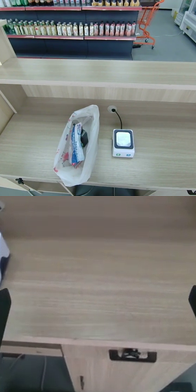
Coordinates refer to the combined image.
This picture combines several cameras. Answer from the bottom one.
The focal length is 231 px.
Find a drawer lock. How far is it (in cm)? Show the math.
Pixel: (127, 353)
Opposite edges: (109, 353), (156, 356)
Span in the image = sqrt((156 - 109)^2 + (356 - 353)^2) = 47 px
Actual span: about 10.6 cm
Distance = focal length * actual span / span in the image = 231 * 10.6 / 47 = 52.1 cm
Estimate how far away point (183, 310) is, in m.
0.465
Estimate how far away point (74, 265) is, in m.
0.530
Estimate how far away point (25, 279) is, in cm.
51.3
